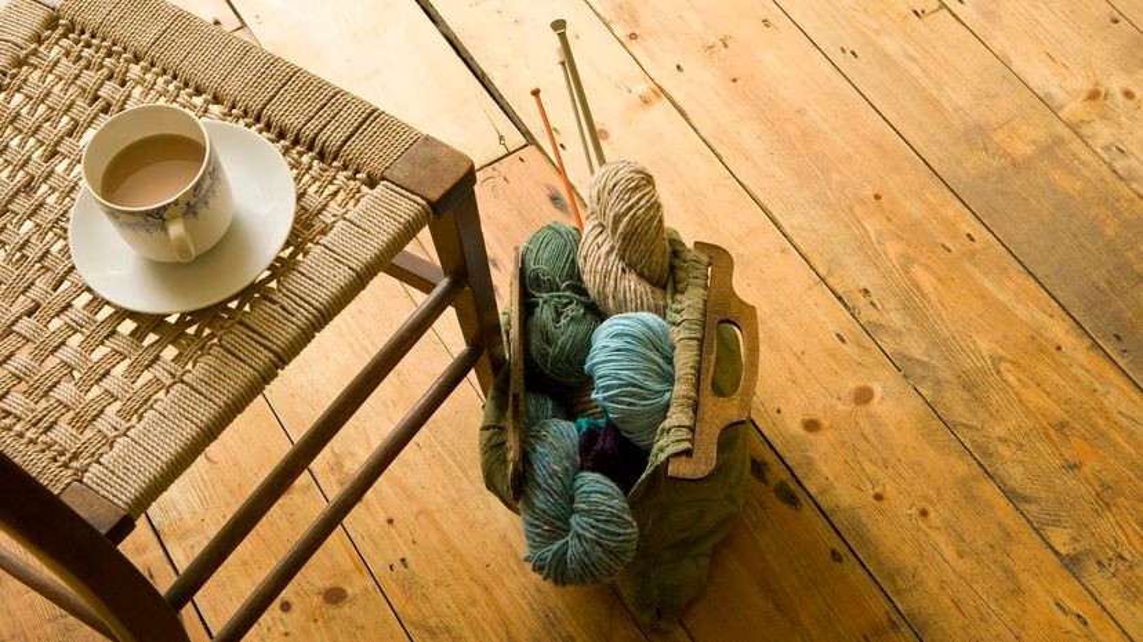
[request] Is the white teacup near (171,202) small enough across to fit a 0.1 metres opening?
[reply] Yes.
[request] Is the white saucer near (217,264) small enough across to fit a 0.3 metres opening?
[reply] Yes.
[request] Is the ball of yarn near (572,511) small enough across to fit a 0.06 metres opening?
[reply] No.
